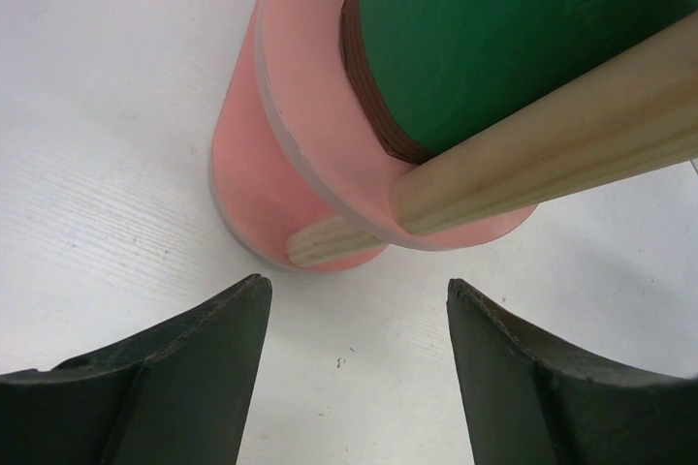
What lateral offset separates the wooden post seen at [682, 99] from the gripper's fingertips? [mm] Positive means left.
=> -68
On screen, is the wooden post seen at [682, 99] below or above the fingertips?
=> above
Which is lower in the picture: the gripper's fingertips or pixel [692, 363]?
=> pixel [692, 363]
